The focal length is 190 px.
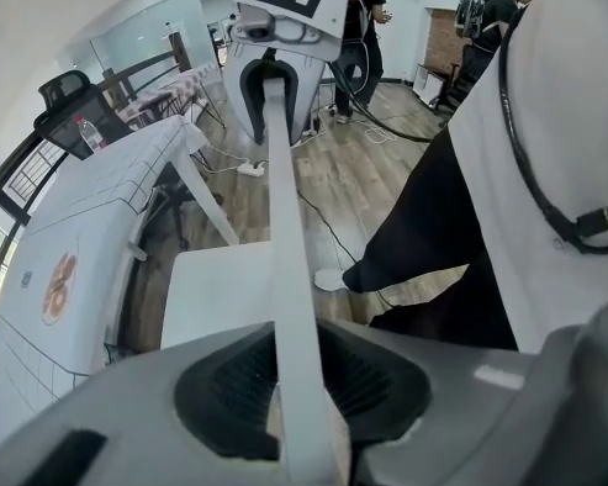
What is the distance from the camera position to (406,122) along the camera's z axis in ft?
5.728

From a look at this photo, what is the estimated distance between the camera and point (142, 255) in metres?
1.009

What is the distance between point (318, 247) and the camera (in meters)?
1.045

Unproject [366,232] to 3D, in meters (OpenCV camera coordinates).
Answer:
(0.371, -0.060, 1.076)

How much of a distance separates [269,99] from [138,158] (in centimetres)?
38.9

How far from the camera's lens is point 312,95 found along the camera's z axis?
0.162 m

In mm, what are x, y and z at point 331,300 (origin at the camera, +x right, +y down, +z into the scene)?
(134, 283, 901)

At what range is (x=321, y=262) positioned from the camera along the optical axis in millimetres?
1000

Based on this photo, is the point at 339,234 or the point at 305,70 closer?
the point at 305,70

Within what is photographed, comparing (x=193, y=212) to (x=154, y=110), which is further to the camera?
(x=193, y=212)

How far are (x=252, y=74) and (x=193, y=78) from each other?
1.451m

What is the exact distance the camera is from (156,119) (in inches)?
33.34

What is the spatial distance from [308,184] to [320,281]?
72.3cm

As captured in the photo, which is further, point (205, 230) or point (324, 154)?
point (324, 154)

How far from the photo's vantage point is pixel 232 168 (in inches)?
57.03

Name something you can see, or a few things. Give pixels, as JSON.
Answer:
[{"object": "rail", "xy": [284, 228]}]

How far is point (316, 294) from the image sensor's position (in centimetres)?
92.0

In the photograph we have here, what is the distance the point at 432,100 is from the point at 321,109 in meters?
1.576
